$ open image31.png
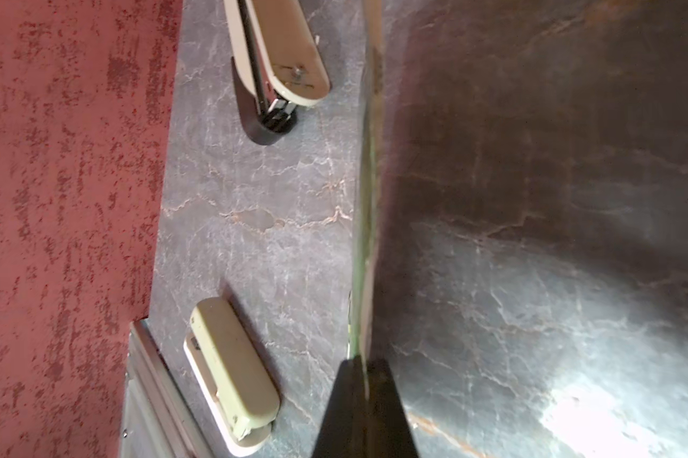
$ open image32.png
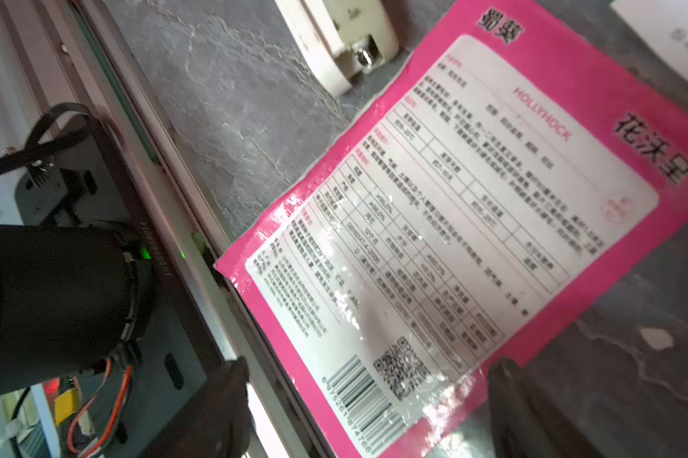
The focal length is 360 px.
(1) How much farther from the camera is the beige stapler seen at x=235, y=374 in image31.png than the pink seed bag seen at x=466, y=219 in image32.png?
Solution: 10.8 centimetres
